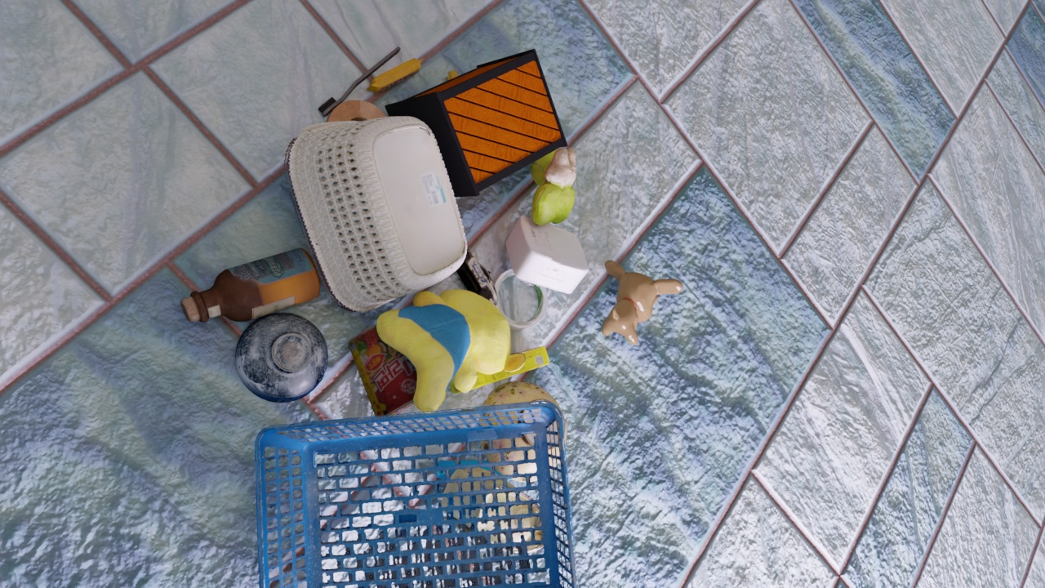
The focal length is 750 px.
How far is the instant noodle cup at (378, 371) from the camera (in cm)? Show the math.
Edges: (370, 328), (401, 408)
Actual size ≈ 11.1 cm
Size in the image = √((401 − 370)² + (408 − 328)²) = 86 px
Depth = focal length × actual size / size in the image = 750 × 11.1 / 86 = 96.8 cm
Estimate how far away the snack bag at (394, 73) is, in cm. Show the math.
Edges: (367, 89), (421, 62)
Actual size ≈ 8.7 cm
Size in the image = √((421 − 367)² + (89 − 62)²) = 60 px
Depth = focal length × actual size / size in the image = 750 × 8.7 / 60 = 108.7 cm
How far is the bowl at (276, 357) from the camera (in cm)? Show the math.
Edges: (234, 357), (328, 357)
Actual size ≈ 11.7 cm
Size in the image = 328 − 234 = 94 px
Depth = focal length × actual size / size in the image = 750 × 11.7 / 94 = 93.4 cm
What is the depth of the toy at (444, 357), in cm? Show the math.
Edges: (377, 319), (514, 368)
Actual size ≈ 18.8 cm
Size in the image = √((514 − 377)² + (368 − 319)²) = 145 px
Depth = focal length × actual size / size in the image = 750 × 18.8 / 145 = 97.2 cm
